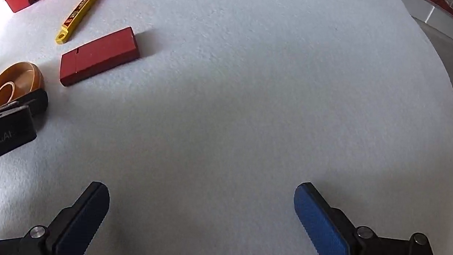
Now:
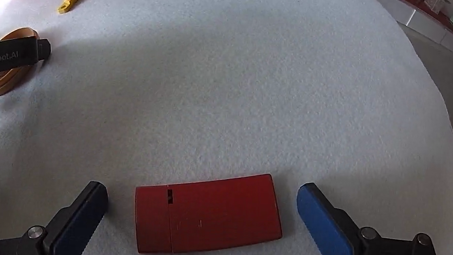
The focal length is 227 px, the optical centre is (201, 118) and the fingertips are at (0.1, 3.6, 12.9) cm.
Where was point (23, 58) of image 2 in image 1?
[19, 137]
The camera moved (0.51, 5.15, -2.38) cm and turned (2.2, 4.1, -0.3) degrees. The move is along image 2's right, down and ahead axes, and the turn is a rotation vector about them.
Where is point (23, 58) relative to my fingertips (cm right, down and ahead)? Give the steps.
In image 1: (19, 137)
Lens distortion: too large to triangulate
Estimated depth ≈ 11.6 cm
Right of the camera ≈ -12.2 cm
Down from the camera ≈ -4.1 cm
Offset = (right, down, depth) - fingertips = (-12.2, -4.1, 11.6) - (0.1, 3.6, 12.9) = (-12.3, -7.7, -1.3) cm
Would the fingertips close on that exact spot? no
